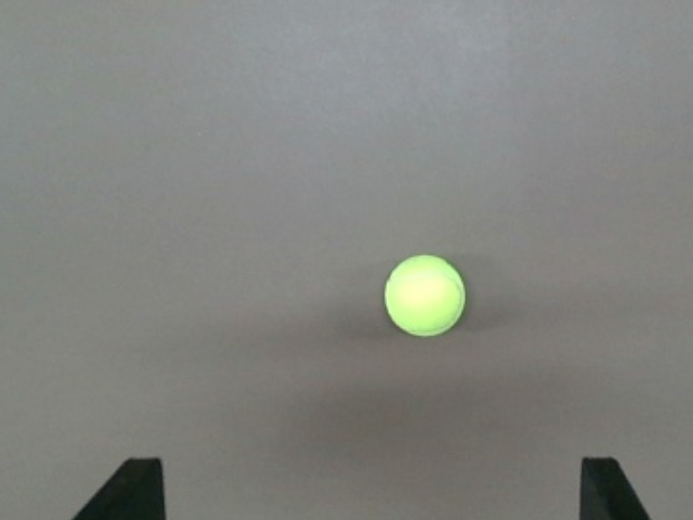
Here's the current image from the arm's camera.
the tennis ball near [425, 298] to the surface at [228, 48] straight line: 25 cm
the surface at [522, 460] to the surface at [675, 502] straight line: 14 cm
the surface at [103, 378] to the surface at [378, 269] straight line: 25 cm
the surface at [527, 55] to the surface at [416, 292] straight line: 21 cm
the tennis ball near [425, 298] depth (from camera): 55 cm
